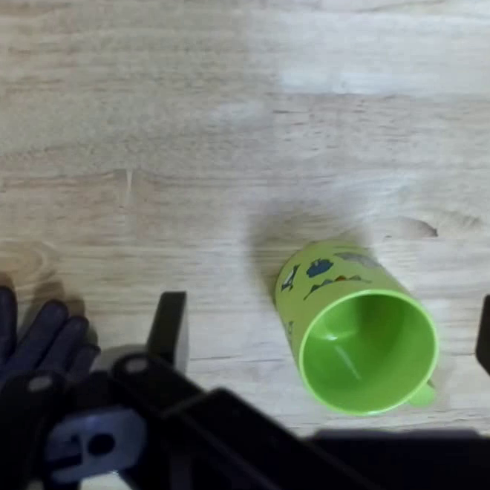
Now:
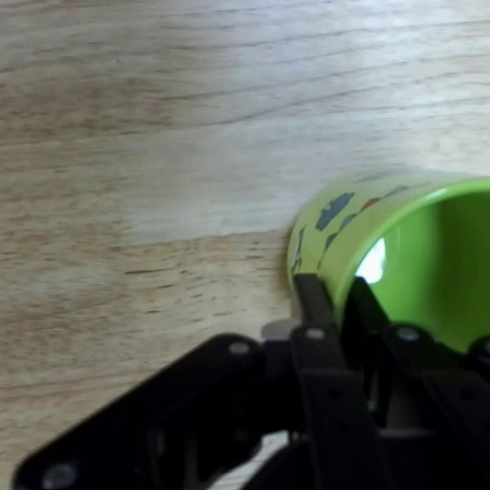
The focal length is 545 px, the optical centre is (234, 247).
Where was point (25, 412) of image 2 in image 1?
[197, 195]
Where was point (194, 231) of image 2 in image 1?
[322, 88]
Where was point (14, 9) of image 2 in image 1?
out of view
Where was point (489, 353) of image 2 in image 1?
on the gripper
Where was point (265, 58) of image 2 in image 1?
out of view
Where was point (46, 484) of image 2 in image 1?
on the gripper
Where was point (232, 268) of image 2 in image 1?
[343, 117]
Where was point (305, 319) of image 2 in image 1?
on the gripper
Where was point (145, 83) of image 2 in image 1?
out of view
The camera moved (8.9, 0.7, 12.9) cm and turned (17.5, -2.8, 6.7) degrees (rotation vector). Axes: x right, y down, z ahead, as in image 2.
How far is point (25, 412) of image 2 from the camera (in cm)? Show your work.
In image 1: (197, 195)
Lens distortion: small
With the camera's turn undone = (197, 195) rotated by (-17.5, 2.8, -6.7) degrees = (227, 366)
Parallax in x = 227 - 25 = 202 px
Pixels from centre = 227 - 234 = -7 px
Depth = (focal length * move right - pixels from centre * move ahead) / parallax = (545 * 8.9 - (-7) * 12.9) / 202 = (4850.5 - (-90.3)) / 202 = 4940.8 / 202 = 24.5 cm
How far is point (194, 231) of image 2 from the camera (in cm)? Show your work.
In image 1: (322, 88)
Lens distortion: small
With the camera's turn undone = (322, 88) rotated by (-17.5, 2.8, -6.7) degrees = (336, 248)
Parallax in x = 336 - 194 = 142 px
Pixels from centre = 336 - 234 = 102 px
Depth = (focal length * move right - pixels from centre * move ahead) / parallax = (545 * 8.9 - 102 * 12.9) / 142 = (4850.5 - 1315.8) / 142 = 3534.7 / 142 = 24.9 cm
